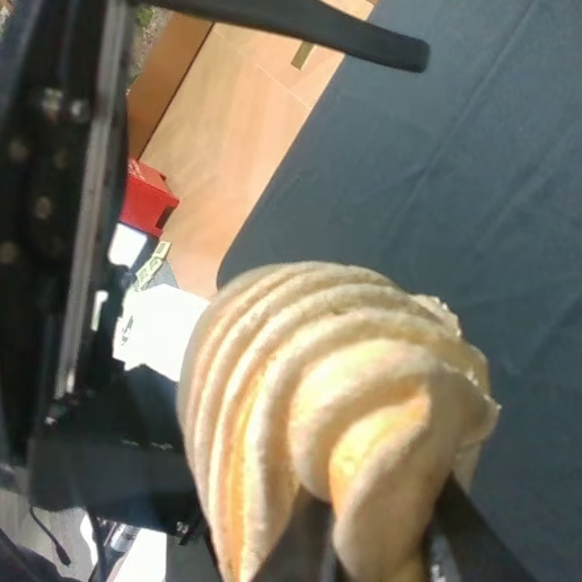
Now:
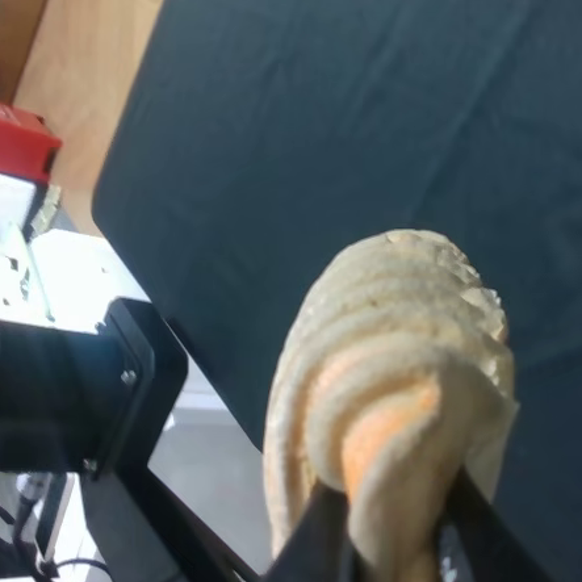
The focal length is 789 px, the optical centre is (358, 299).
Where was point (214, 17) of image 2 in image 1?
[367, 120]
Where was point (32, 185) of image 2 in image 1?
[145, 238]
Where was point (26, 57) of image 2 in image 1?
[161, 118]
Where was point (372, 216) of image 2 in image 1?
[500, 332]
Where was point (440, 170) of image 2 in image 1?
[578, 300]
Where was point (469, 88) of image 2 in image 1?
out of view
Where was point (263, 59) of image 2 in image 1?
[409, 166]
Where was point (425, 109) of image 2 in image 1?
[569, 239]
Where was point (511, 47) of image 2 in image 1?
out of view
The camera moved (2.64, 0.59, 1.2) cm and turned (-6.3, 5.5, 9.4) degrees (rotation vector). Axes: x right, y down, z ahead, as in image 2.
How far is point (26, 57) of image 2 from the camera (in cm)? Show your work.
Same point in image 1: (161, 118)
Lens distortion: small
Corrected for the turn = (161, 118) rotated by (6.3, -5.5, -9.4) degrees = (35, 61)
Shift in x = 35 - 26 = 9 px, too small to triangulate
Estimated depth ≈ 439.5 cm
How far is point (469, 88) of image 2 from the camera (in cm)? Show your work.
Same point in image 1: out of view, so can't triangulate
Estimated depth ≈ 39.5 cm
